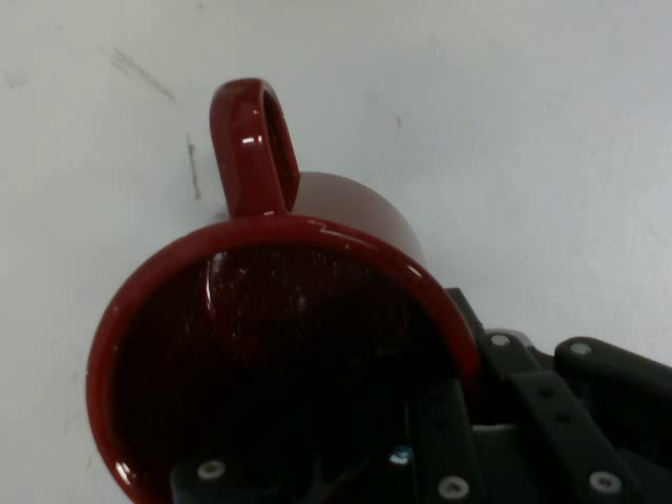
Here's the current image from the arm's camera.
- depth reading for the spot at [120, 165]: 11.4 inches
- nearest to cam (the spot at [587, 70]|the spot at [249, 196]): the spot at [249, 196]
- distance camera to the spot at [257, 41]: 10.9 inches
- depth to the spot at [453, 277]: 10.0 inches
- range to the spot at [78, 100]: 11.6 inches
- 3D distance between the spot at [249, 196] and the spot at [453, 277]: 5.2 inches
- measured depth of the spot at [91, 289]: 11.4 inches
- the spot at [587, 70] to the spot at [91, 289] dist: 9.0 inches
